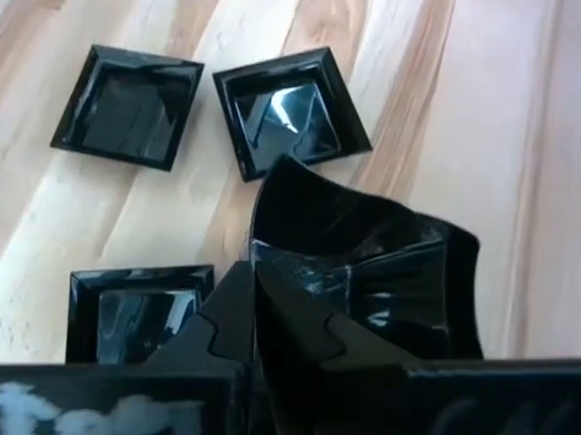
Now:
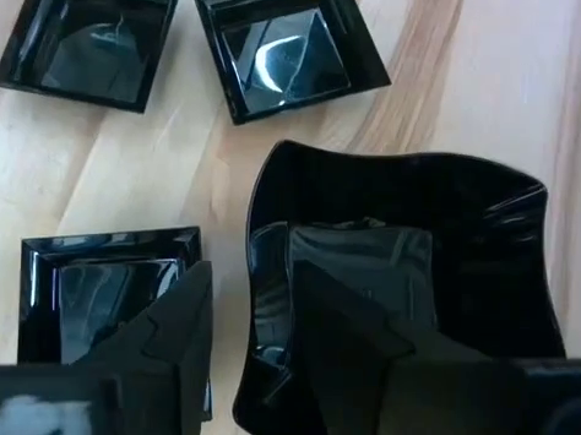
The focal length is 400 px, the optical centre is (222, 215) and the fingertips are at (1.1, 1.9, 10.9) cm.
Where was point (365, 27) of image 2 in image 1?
[352, 102]
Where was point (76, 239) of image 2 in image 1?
[113, 272]
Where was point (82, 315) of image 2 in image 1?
[116, 336]
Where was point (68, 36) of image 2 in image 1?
[110, 107]
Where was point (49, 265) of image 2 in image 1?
[91, 293]
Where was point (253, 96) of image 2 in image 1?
[259, 156]
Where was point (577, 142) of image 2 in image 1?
[535, 200]
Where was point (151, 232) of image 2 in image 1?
[173, 268]
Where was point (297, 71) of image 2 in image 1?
[295, 135]
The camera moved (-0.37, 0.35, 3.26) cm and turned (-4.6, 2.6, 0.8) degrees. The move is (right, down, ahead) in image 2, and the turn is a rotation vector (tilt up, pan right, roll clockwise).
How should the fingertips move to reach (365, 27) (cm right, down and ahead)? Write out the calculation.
In image 1: (352, 102)
Lens distortion: small
Without the rotation = (352, 102) rotated by (4.6, -2.6, -0.8) degrees = (334, 67)
Disparity in y = 67 − 27 = 40 px
Pixels from centre = 67 − 215 = -148 px
Depth = (focal length × move down − pixels from centre × move ahead) / disparity = (400 × 0.35 − (-148) × 3.26) / 40 = (140 − (-482.48)) / 40 = 622.48 / 40 = 15.6 cm
Right of the camera = (x − centre x) × depth / focal length = (365 − 222) × 15.6 / 400 = 5.6 cm
Down from the camera = (y − centre y) × depth / focal length = (27 − 215) × 15.6 / 400 = -7.3 cm
From the fingertips = (right, down, depth) − fingertips = (5.6, -7.3, 15.6) − (1.1, 1.9, 10.9) = (4.5, -9.2, 4.7) cm
Between the fingers? no
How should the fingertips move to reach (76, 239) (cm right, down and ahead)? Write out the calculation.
In image 1: (113, 272)
Lens distortion: small
Without the rotation = (113, 272) rotated by (4.6, -2.6, -0.8) degrees = (95, 242)
Disparity in x = 95 − 76 = 19 px
Pixels from centre = 95 − 222 = -127 px
Depth = (focal length × move right − pixels from centre × move ahead) / disparity = (400 × (-0.37) − (-127) × 3.26) / 19 = (-148 − (-414.02)) / 19 = 266.02 / 19 = 14.0 cm
Right of the camera = (x − centre x) × depth / focal length = (76 − 222) × 14.0 / 400 = -5.1 cm
Down from the camera = (y − centre y) × depth / focal length = (239 − 215) × 14.0 / 400 = 0.8 cm
From the fingertips = (right, down, depth) − fingertips = (-5.1, 0.8, 14.0) − (1.1, 1.9, 10.9) = (-6.2, -1.1, 3.1) cm
Between the fingers? no
